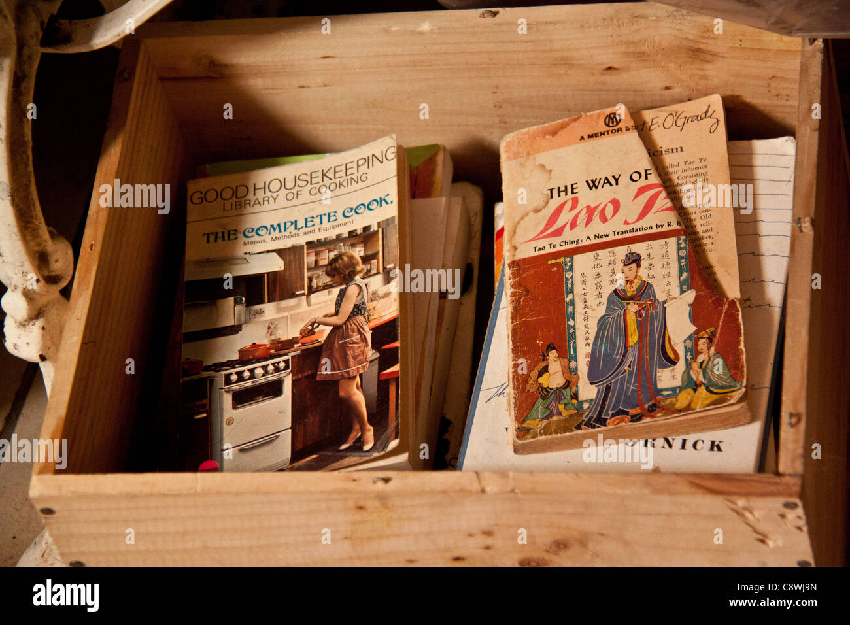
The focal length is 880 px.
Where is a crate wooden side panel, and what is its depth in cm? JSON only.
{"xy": [424, 519], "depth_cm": 39.4}
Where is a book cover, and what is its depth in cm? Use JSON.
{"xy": [608, 295], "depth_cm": 45.1}
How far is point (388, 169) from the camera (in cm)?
49.6
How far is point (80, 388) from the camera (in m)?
0.429
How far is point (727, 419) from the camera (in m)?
0.421
